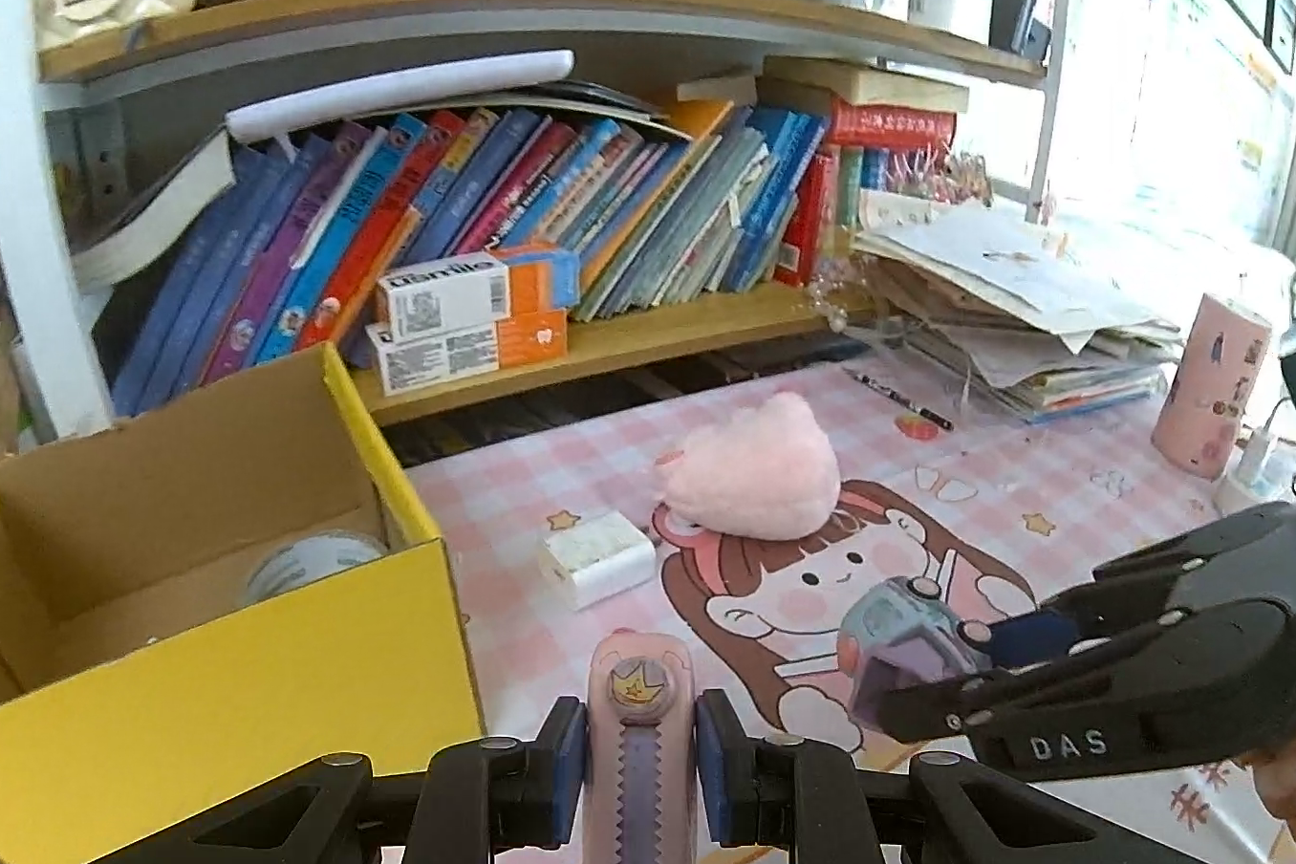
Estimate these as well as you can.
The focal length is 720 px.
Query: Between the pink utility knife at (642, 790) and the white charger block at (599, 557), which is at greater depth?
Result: Looks like the white charger block.
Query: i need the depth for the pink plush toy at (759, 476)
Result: Its depth is about 15.3 in.
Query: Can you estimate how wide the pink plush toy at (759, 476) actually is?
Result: About 3.8 in across.
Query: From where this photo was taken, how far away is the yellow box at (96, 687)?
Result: Close to 7.1 in.
